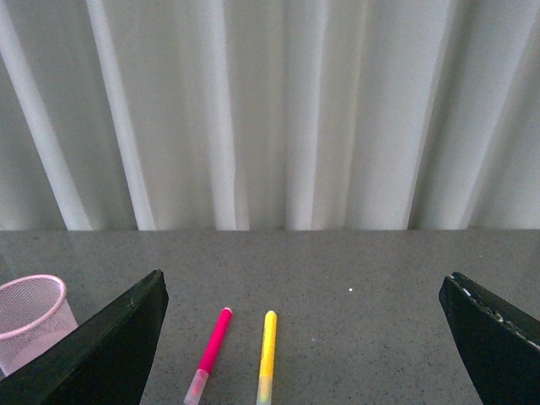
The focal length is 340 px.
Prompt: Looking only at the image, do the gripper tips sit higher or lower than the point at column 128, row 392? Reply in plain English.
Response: In the image, the gripper tips appear higher than the point at column 128, row 392.

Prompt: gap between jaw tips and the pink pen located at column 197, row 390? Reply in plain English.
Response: Estimated at 32.3 cm.

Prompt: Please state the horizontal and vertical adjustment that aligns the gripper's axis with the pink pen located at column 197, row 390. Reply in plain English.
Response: Move the gripper 8.6 cm left and 28.1 cm down.

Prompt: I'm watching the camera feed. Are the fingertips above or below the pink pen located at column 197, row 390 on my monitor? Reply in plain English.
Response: The fingertips appear above the pink pen located at column 197, row 390 in the 2D image.

